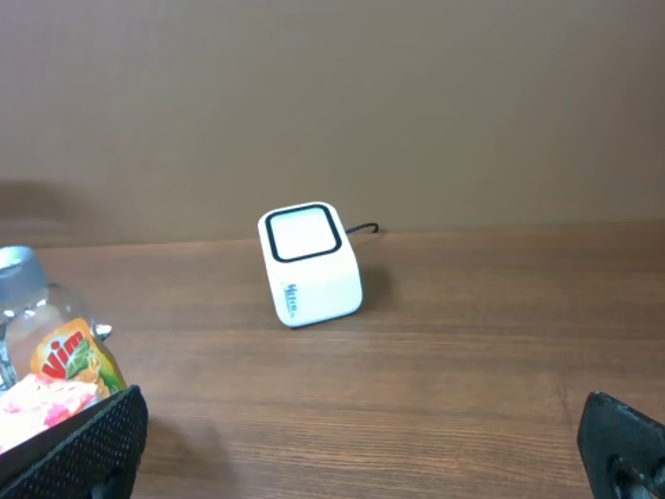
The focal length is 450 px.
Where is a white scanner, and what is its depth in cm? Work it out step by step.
Location: (306, 248)
Edges: (268, 271), (353, 254)
Apparent span = √((353 - 268)² + (271 - 254)²) = 87 px
Actual span ≈ 8.6 cm
Depth = focal length × actual span / apparent span = 450 × 8.6 / 87 = 44.5 cm
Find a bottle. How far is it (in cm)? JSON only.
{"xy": [45, 341], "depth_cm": 28.5}
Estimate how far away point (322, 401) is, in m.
0.36
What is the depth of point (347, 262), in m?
0.45
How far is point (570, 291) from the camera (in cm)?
45.2
